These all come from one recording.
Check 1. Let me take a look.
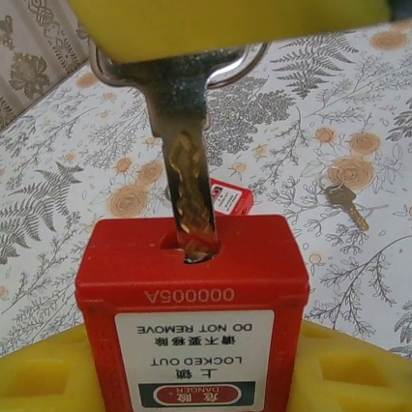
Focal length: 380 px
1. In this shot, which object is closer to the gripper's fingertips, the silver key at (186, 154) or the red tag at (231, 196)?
silver key
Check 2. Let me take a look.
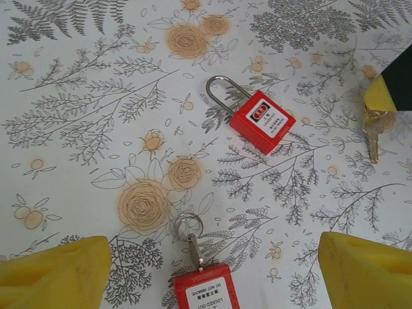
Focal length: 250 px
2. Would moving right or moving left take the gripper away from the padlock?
left
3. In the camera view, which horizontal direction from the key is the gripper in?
left
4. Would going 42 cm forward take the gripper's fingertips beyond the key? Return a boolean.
True
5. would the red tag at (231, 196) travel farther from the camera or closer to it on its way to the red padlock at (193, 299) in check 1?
closer
